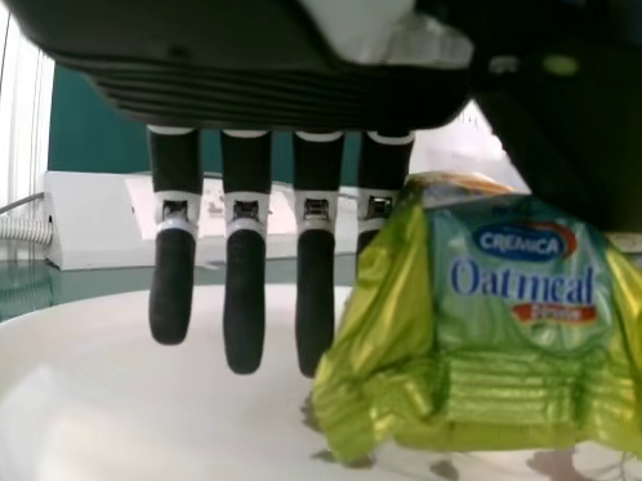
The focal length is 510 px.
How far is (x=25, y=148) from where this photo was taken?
43.7 cm

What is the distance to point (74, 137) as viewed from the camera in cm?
46.7

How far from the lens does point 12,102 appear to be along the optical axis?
16.76 inches

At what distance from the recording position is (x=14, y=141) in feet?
1.41

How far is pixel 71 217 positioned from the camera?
0.42 m

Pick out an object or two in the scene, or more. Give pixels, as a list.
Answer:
- packet (518, 324)
- plate (107, 453)

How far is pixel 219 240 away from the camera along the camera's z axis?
19.17 inches

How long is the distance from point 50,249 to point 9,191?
8.1 cm

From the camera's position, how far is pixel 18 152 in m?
0.43

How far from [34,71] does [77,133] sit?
8.0cm

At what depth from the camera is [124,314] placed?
0.23 meters

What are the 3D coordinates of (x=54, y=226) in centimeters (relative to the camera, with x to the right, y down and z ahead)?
(-23.7, -1.2, 41.2)

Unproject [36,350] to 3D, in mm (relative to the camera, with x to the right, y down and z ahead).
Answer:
(-111, 44, 176)
